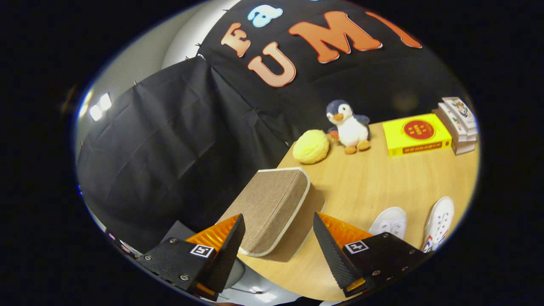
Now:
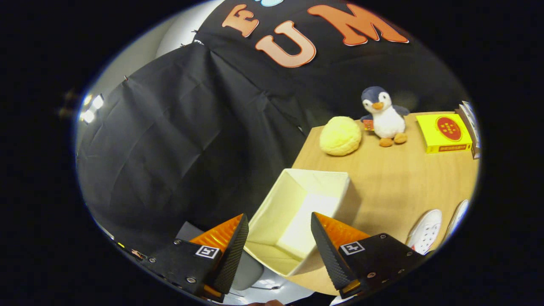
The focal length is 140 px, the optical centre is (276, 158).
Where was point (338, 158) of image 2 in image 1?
[308, 166]
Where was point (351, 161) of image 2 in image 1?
[319, 168]
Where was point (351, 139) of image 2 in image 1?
[317, 148]
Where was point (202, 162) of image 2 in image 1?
[196, 168]
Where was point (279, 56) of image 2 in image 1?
[267, 76]
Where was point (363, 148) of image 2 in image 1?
[330, 157]
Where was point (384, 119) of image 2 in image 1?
[346, 129]
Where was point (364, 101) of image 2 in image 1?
[327, 114]
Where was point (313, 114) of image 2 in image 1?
[298, 129]
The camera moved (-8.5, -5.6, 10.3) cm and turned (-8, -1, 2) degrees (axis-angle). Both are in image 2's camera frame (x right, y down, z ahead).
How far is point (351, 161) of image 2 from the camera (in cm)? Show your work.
In image 1: (319, 168)
Lens distortion: too large to triangulate
Depth by eye ≈ 46.2 cm
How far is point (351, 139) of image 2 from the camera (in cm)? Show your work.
In image 1: (317, 148)
Lens distortion: too large to triangulate
Depth by eye ≈ 43.0 cm
